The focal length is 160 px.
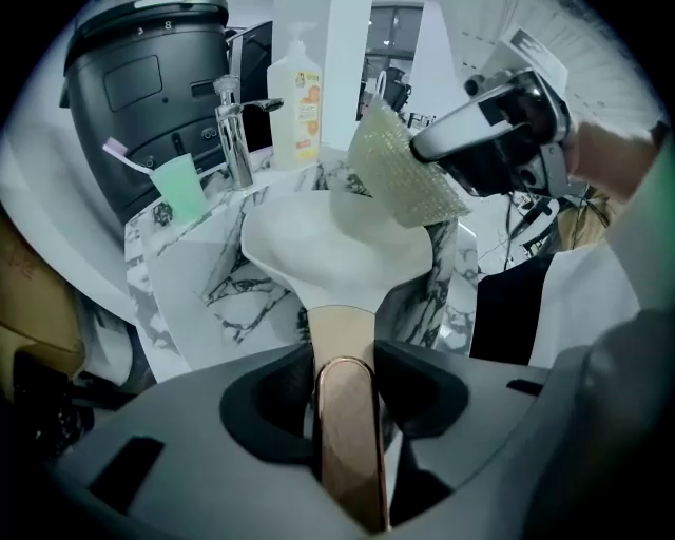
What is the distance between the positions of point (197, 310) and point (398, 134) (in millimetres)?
395

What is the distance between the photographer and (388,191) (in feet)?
0.487

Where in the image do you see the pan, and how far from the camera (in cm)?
(338,247), 35.5 cm

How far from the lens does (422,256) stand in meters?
0.233

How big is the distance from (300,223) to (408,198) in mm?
259

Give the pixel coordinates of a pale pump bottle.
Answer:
(294, 100)

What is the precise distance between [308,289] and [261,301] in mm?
182

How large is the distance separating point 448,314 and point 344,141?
2.218 ft

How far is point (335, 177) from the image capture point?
14.89 inches

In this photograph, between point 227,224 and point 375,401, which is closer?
point 375,401

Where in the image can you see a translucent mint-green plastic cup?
(179, 180)

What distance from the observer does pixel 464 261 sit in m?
0.139

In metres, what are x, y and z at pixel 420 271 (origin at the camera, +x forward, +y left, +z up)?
(0.196, -0.107, -0.006)

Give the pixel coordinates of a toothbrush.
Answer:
[119,151]

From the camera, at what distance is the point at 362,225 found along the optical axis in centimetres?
37.1

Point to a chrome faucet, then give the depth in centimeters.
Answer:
(233, 132), 18.6 centimeters

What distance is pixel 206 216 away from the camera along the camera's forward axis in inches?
8.41

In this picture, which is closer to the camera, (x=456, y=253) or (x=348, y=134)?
(x=456, y=253)

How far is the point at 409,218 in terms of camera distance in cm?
15.2

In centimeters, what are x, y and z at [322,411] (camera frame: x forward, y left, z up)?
(6.2, 0.8, -7.1)

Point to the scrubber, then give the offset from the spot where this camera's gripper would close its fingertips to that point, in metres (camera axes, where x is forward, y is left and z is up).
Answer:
(402, 169), offset (0.011, -0.048, 0.138)

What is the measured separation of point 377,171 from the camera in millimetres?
140

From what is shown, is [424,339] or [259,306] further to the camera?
[259,306]
